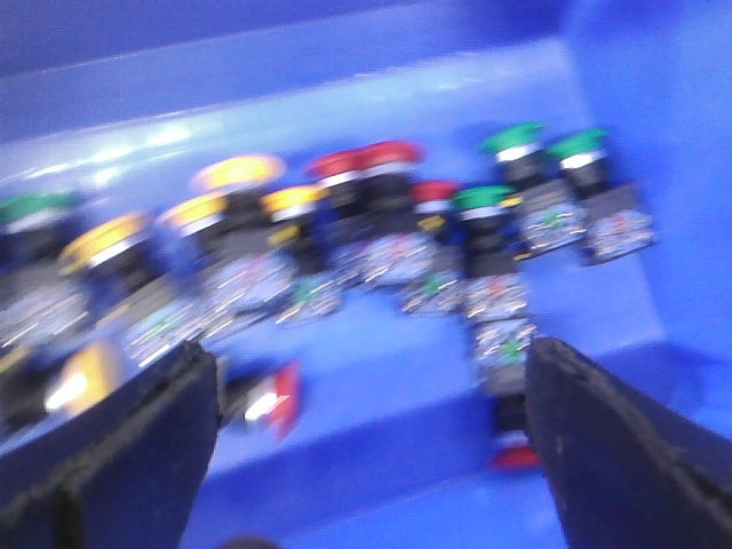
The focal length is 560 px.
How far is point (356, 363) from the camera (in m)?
0.330
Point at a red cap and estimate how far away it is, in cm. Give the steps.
Pixel: (387, 151)
Opposite edges: (359, 157), (421, 149)
Span in the image = sqrt((421 - 359)**2 + (157 - 149)**2) = 63 px
Real span ~ 3.3 cm
Distance from the camera = focal length * real span / span in the image = 560 * 3.3 / 63 = 29.3 cm
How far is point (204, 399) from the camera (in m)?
0.109
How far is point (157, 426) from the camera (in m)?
0.088
